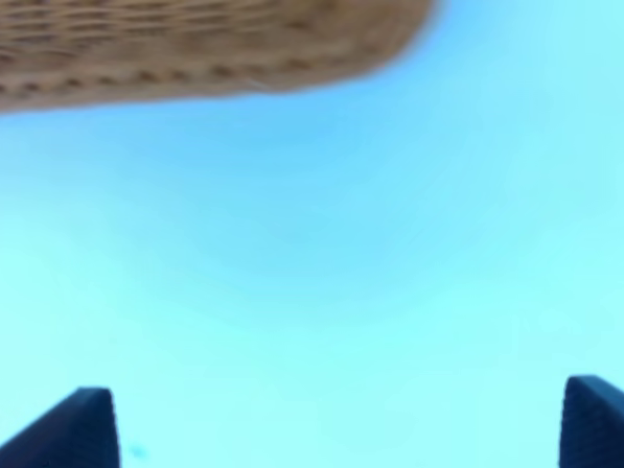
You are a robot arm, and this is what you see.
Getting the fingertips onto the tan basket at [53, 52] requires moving 118 millimeters left, 50 millimeters up and 191 millimeters forward.
